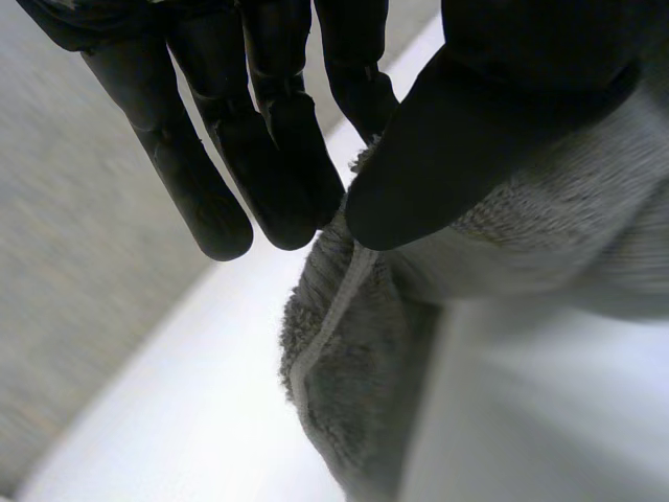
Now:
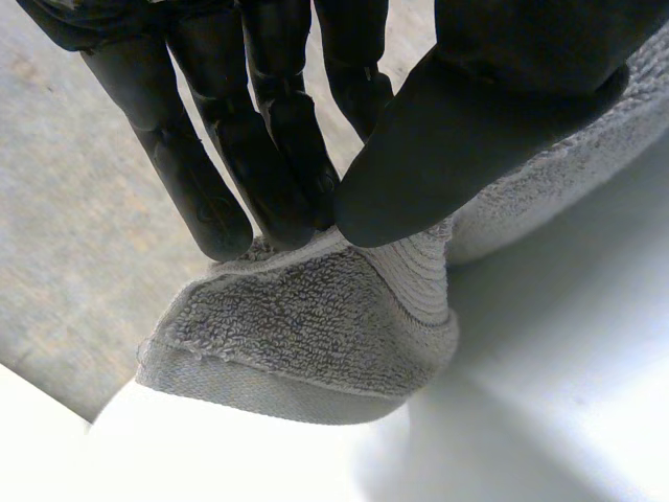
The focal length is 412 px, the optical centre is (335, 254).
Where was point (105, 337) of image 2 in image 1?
[25, 394]
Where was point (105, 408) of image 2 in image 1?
[33, 480]
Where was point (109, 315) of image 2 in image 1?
[27, 367]
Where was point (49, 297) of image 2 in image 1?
out of view
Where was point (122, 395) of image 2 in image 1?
[54, 461]
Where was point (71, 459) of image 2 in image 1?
out of view
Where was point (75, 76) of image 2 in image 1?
out of view
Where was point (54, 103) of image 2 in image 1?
out of view
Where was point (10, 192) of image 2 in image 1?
out of view
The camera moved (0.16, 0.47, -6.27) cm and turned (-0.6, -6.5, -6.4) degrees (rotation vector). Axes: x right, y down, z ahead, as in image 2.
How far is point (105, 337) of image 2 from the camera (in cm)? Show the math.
In image 1: (25, 394)
Lens distortion: small
Without the rotation = (25, 394) rotated by (0.6, 6.5, 6.4) degrees = (81, 349)
Parallax in x = 81 - 105 = -24 px
Pixels from centre = 81 - 335 = -254 px
Depth = (focal length * move right - pixels from centre * move ahead) / parallax = (412 * 0.16 - (-254) * (-6.27)) / (-24) = (65.92 - 1592.58) / (-24) = -1526.66 / (-24) = 63.6 cm
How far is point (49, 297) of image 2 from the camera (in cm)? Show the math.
In image 1: out of view, so can't triangulate
Depth ≈ 59.9 cm
